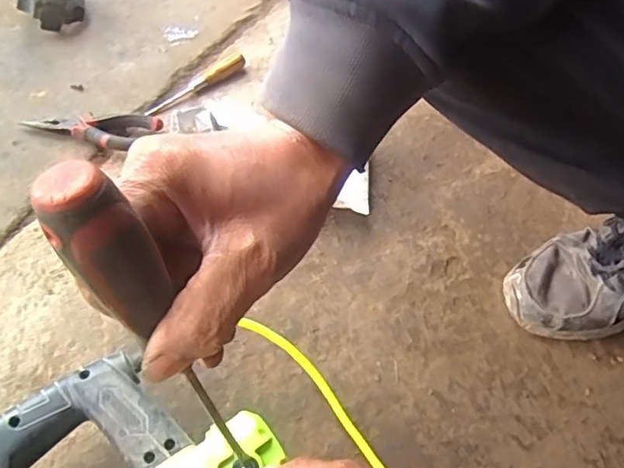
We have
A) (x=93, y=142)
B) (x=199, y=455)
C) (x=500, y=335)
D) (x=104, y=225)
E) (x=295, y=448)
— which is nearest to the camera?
(x=104, y=225)

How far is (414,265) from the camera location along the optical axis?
583 mm

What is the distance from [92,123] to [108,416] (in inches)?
14.22

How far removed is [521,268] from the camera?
1.791ft

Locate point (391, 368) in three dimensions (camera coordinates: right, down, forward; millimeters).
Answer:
(75, 127, 521)

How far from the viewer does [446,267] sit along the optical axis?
1.918 ft

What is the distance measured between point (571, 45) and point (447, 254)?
0.302 meters

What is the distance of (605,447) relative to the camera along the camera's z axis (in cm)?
49.0

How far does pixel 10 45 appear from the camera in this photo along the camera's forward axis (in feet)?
2.437

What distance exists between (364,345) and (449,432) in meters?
0.107

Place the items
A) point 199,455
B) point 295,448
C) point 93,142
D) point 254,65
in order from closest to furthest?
point 199,455
point 295,448
point 93,142
point 254,65

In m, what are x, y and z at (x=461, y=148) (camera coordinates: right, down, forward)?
(0.185, -0.106, 0.674)

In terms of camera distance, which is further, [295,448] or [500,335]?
[500,335]

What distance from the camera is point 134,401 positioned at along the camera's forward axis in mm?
419

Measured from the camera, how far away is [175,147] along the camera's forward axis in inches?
9.21

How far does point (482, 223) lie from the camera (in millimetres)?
615

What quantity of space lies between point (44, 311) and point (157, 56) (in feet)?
1.230

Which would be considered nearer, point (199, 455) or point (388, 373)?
point (199, 455)

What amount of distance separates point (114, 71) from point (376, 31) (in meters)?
0.556

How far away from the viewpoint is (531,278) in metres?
0.530

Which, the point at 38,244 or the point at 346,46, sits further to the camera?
the point at 38,244

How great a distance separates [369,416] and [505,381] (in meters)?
0.134

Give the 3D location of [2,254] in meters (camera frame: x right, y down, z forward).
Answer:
(-0.315, 0.020, 0.576)
